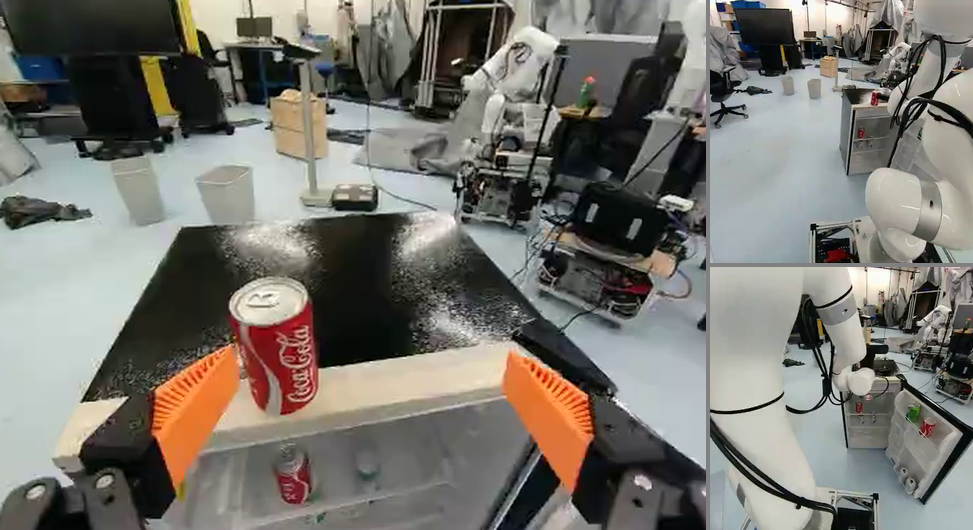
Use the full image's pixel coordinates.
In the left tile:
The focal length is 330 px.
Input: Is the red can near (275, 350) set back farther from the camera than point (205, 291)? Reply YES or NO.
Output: NO
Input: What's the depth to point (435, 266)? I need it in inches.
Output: 18.3 in
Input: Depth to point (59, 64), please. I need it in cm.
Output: 411.9 cm
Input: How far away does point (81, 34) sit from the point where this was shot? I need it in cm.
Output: 327.0 cm
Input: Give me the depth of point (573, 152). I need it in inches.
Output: 103.6 in
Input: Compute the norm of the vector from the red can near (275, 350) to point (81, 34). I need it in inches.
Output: 175.8 in
